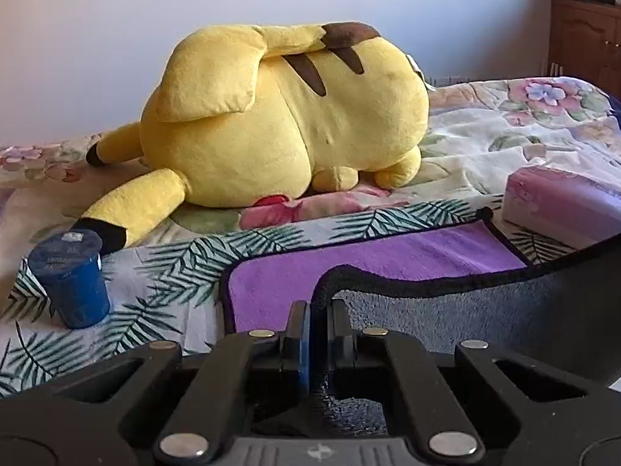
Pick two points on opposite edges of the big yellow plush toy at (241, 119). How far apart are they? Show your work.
Physical size ~ 21.4 cm
Endpoints: (220, 25), (260, 199)
Size in pixels = sqrt((260 - 220)**2 + (199 - 25)**2) = 179 px
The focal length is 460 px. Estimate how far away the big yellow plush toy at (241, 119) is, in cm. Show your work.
Depth = focal length * physical size / size in pixels = 460 * 21.4 / 179 = 55.0 cm
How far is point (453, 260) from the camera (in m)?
0.401
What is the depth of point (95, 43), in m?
1.297
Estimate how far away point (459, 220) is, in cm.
47.9
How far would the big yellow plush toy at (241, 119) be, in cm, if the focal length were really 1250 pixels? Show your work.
Depth = focal length * physical size / size in pixels = 1250 * 21.4 / 179 = 149.4 cm
